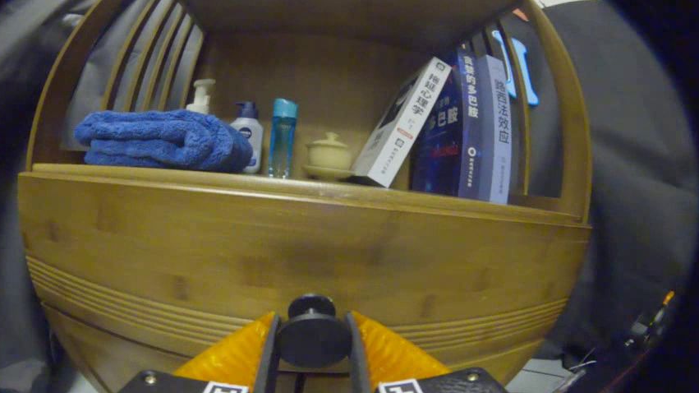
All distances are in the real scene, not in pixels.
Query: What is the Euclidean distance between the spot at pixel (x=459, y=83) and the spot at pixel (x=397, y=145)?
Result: Roughly 158 mm.
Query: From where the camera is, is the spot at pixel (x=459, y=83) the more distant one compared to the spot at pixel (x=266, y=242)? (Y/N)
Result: Y.
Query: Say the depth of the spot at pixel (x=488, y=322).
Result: Roughly 183 mm.
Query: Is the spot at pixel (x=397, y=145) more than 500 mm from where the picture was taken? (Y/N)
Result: N.
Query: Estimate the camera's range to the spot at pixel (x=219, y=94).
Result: Roughly 470 mm.
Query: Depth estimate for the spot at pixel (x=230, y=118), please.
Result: Roughly 478 mm.
